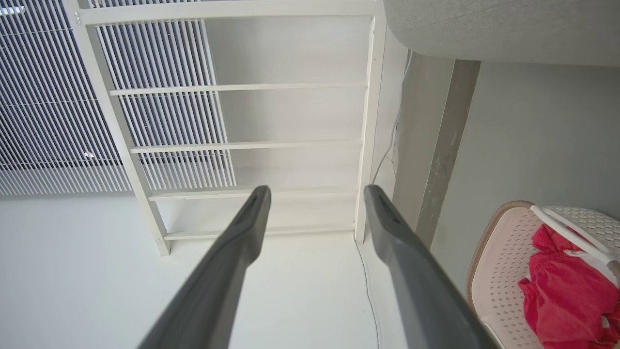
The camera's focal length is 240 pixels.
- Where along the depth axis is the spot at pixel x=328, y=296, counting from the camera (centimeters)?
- Approximately 95.3 cm.
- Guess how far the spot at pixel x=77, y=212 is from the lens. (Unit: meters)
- Approximately 1.029 m.
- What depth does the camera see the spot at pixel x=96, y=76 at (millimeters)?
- Approximately 685 mm.
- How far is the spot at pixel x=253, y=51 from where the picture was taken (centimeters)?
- Approximately 90.3 cm.
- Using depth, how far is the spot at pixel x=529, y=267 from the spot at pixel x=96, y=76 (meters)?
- Approximately 1.191 m.
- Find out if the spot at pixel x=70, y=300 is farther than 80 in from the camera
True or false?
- False.
